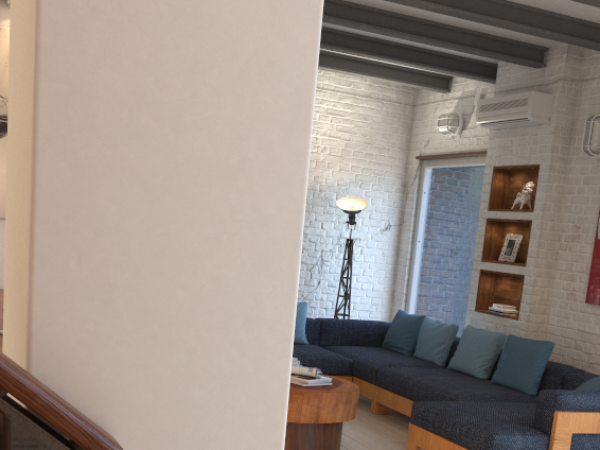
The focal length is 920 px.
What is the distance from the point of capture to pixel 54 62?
1493mm

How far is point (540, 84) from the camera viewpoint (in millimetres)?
7773

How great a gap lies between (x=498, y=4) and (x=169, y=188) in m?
5.40

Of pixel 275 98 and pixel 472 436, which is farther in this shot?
pixel 472 436

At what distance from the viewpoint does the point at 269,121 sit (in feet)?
5.31

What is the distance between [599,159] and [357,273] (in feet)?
11.1

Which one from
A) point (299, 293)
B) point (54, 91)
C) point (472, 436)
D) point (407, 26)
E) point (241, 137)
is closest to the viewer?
point (54, 91)

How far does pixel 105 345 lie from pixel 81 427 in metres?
0.16

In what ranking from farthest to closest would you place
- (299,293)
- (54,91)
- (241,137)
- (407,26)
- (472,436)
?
(299,293)
(407,26)
(472,436)
(241,137)
(54,91)

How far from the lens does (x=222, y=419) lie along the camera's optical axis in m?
1.60

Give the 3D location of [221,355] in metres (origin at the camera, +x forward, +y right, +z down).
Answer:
(1.59, -0.14, 0.22)

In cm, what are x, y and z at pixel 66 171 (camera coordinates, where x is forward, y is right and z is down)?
(150, -36, -8)

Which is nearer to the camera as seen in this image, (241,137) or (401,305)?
(241,137)

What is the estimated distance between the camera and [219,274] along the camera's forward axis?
1591 millimetres

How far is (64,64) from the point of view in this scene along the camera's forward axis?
1.50 metres

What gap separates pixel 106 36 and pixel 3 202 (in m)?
4.17

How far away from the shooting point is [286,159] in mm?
1630

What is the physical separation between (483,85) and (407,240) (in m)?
1.84

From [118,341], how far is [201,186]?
0.29 m

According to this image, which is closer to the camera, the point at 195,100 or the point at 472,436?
the point at 195,100

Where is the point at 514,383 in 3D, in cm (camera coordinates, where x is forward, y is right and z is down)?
(675, 160, 115)

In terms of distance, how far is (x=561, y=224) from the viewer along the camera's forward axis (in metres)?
7.54

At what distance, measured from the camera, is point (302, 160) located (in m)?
1.64
